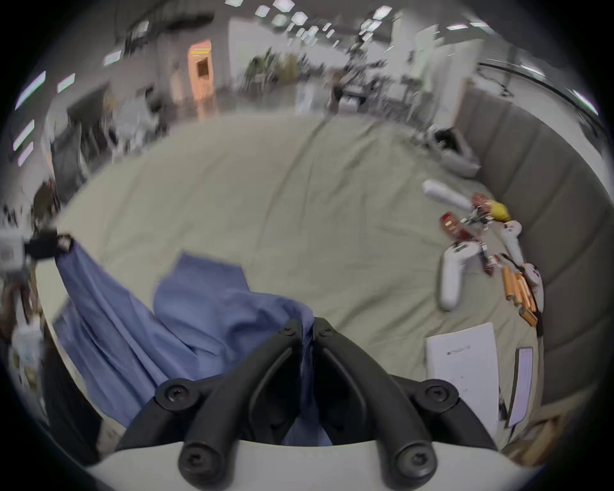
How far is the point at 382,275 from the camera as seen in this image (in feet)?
0.80

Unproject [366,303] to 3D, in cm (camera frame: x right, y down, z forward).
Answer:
(7.8, 7.5, 22.0)

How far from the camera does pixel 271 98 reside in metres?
3.40

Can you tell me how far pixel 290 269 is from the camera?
9.72 inches

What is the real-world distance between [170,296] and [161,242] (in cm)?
13.3

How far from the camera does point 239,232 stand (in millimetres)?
282

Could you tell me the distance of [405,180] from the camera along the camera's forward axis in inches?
15.16

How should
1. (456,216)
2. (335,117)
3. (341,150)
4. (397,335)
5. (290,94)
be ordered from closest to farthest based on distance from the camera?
(397,335) → (456,216) → (341,150) → (335,117) → (290,94)

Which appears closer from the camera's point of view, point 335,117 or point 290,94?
point 335,117

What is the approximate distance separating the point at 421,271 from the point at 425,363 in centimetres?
13.8

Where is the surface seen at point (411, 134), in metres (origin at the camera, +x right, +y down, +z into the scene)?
(0.459, -0.490, 0.617)

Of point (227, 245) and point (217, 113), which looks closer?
point (227, 245)

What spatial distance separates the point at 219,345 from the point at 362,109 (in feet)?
12.65

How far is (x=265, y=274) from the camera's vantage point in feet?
0.79

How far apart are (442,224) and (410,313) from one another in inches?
8.48

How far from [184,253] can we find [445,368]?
0.42m

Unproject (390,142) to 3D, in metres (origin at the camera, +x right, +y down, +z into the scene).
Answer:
(0.292, -0.358, 0.524)

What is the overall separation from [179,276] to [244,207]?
0.16 metres

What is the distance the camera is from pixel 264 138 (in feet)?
1.64

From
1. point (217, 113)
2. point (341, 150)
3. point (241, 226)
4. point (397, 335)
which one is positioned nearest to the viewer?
point (397, 335)

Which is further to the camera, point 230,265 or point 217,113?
point 217,113

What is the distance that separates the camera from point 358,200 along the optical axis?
0.33m

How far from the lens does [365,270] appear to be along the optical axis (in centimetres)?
24.7
